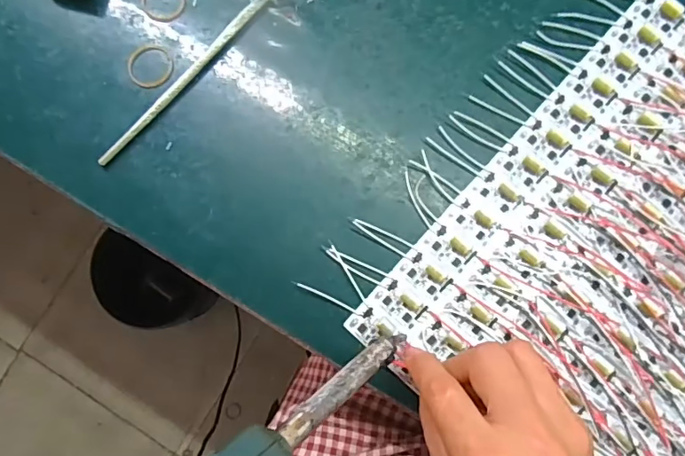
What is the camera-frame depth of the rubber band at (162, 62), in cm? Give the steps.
Opposite edges: (126, 66), (174, 66)
Actual size across the line of sight: about 3.1 cm
Apparent size = 174 - 126 = 48 px
Focal length: about 500 px
Depth = focal length * actual size / apparent size = 500 * 3.1 / 48 = 32.3 cm
